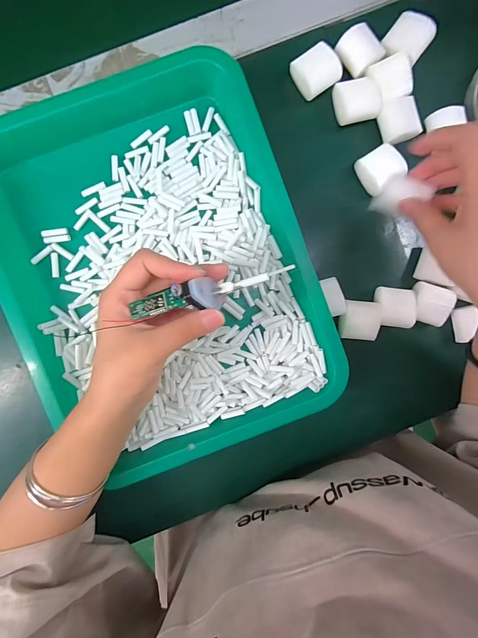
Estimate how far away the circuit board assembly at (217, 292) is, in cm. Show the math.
Edge pixels: (130, 314), (295, 267)
True size ≈ 10.7 cm
Size in the image = √((295 - 130)² + (314 - 267)²) = 172 px
Focal length ≈ 310 px
Depth = focal length × true size / size in the image = 310 × 10.7 / 172 = 19.3 cm
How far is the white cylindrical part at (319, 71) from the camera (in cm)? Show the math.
Edge pixels: (295, 85), (337, 55)
True size ≈ 4.8 cm
Size in the image = √((337 - 295)² + (85 - 55)²) = 52 px
Depth = focal length × true size / size in the image = 310 × 4.8 / 52 = 28.6 cm
